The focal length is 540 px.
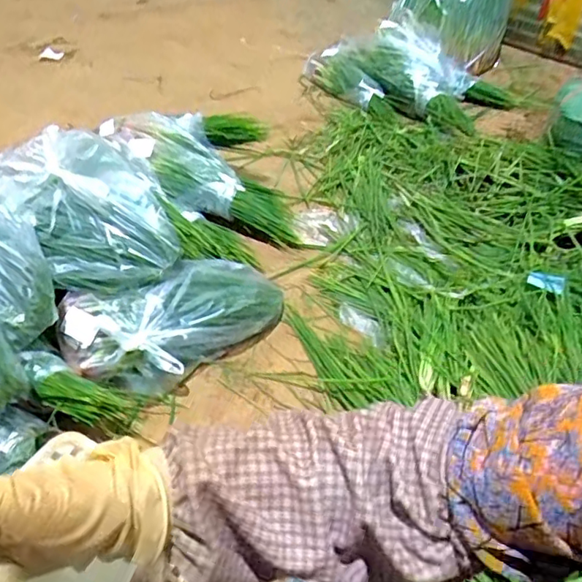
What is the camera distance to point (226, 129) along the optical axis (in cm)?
139.1

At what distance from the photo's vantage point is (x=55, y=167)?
1042 millimetres

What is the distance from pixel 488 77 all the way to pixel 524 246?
0.765 meters

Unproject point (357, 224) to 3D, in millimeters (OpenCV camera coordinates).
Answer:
(169, -171, 1377)

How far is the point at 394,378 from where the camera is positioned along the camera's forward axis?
951 millimetres

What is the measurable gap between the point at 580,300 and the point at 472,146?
1.758ft

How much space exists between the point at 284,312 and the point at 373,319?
0.198 metres

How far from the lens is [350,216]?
1.396 metres

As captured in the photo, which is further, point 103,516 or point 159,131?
point 159,131

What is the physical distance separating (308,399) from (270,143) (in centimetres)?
89.1

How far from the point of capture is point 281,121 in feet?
6.054

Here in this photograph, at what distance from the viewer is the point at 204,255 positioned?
1.133m

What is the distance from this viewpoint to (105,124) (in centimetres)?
154.9

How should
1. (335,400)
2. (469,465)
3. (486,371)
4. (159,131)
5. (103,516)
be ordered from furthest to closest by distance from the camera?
(159,131) → (335,400) → (486,371) → (469,465) → (103,516)

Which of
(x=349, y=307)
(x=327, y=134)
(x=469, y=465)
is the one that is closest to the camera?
(x=469, y=465)

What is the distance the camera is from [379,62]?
1.754 meters

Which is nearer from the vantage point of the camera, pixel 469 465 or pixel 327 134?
pixel 469 465

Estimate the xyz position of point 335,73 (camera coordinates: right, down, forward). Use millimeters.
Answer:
(153, -751, 1858)

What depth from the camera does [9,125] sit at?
1.854m

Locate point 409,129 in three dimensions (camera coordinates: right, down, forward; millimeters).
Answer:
(357, -489, 1625)

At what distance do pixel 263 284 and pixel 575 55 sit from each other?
1.446 meters

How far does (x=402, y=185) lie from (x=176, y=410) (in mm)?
847

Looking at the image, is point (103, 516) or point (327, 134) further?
point (327, 134)
